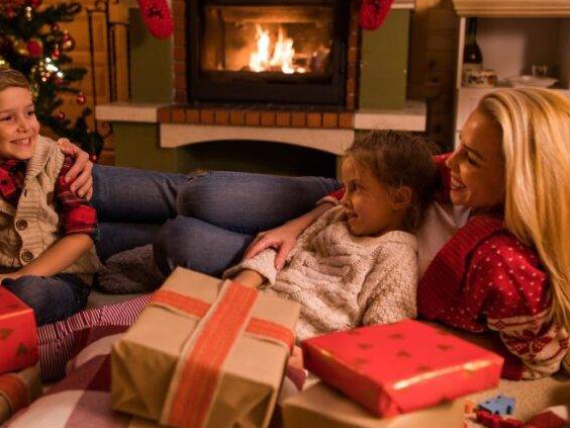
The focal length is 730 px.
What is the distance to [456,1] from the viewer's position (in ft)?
11.0

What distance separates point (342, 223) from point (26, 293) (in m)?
0.74

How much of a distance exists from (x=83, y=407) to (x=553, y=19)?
3.34 m

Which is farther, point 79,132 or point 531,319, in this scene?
point 79,132

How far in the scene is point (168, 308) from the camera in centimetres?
116

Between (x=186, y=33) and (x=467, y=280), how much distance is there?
93.9 inches

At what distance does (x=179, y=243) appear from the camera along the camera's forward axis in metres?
1.83

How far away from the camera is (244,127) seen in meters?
3.28

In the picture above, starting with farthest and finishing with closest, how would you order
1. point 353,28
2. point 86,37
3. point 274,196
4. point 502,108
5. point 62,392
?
point 86,37 → point 353,28 → point 274,196 → point 502,108 → point 62,392

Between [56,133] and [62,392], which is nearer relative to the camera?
[62,392]

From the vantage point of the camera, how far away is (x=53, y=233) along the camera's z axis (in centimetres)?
177

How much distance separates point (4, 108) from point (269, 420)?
0.98 metres

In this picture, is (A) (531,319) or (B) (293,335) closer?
(B) (293,335)

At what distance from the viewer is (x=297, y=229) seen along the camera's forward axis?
1.83 m

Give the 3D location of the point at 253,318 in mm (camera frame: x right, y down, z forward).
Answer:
(-53, 169, 1189)

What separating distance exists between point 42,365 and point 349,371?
734 millimetres

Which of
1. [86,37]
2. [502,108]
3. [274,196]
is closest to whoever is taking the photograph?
[502,108]

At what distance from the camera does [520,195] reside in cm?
139

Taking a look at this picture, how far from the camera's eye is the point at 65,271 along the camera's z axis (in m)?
1.79

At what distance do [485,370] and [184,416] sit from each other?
1.46 feet

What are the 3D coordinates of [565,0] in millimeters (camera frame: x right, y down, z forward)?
(1229, -939, 3261)

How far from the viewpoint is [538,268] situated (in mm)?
1436

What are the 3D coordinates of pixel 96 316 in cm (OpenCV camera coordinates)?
(-42, 23, 159)
